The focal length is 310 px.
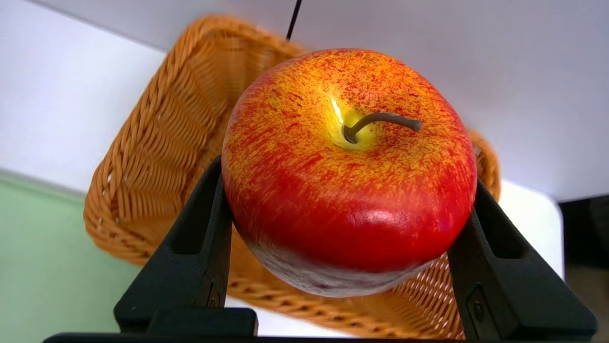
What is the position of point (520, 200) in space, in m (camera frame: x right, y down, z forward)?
(0.268, 0.034, 0.385)

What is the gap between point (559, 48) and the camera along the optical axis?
210 mm

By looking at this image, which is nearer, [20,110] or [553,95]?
[553,95]

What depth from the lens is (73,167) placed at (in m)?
0.268

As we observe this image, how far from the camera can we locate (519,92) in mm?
255

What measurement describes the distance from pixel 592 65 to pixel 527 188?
0.218 metres

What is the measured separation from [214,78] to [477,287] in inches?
10.12

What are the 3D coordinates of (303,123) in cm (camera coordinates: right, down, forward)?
(-0.1, -1.3, 8.0)

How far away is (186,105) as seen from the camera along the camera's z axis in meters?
0.252

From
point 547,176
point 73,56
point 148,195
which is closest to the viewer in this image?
point 148,195

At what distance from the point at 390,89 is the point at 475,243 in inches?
1.89

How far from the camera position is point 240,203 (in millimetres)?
79

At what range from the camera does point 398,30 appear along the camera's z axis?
22.8 centimetres

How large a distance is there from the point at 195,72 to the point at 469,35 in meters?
0.209

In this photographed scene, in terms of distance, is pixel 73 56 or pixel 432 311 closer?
pixel 432 311

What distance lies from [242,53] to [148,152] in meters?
0.114

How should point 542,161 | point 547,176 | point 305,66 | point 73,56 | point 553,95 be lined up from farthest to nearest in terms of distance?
point 547,176
point 542,161
point 73,56
point 553,95
point 305,66

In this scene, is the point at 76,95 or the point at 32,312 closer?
the point at 32,312

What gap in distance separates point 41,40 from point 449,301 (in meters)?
0.439

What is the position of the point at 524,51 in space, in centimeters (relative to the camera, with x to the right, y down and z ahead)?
(15.6, -8.8, 21.9)

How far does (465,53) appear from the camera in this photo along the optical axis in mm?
233

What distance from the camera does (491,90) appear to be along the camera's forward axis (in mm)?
260

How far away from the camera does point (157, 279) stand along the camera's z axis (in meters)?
0.068
